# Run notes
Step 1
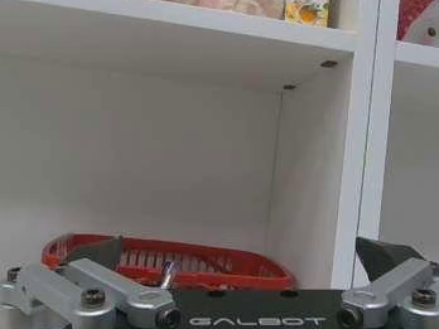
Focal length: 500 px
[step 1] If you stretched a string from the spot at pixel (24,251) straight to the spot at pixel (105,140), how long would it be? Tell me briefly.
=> It's about 16.4 centimeters.
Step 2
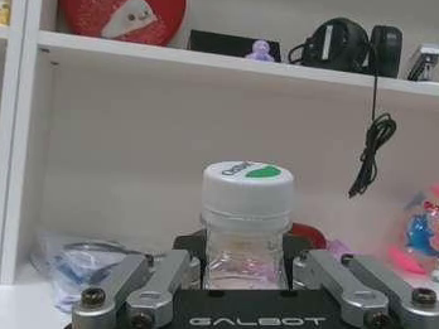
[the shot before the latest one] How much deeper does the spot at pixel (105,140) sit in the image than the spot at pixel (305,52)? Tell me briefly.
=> 17.7 centimeters behind.
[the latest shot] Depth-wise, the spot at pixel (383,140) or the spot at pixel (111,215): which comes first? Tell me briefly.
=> Should be the spot at pixel (383,140).
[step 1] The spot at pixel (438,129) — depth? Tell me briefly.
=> The spot at pixel (438,129) sits about 67.0 centimeters away.
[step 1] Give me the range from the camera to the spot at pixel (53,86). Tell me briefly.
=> The depth is 59.8 centimeters.
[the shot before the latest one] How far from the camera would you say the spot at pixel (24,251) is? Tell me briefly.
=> Its depth is about 59.4 centimeters.
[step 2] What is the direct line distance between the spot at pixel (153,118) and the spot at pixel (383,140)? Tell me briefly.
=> Close to 40.8 centimeters.
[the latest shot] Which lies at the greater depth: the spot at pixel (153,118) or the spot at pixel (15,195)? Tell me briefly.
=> The more distant is the spot at pixel (153,118).
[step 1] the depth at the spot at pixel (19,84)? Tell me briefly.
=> Somewhere near 59.2 centimeters.
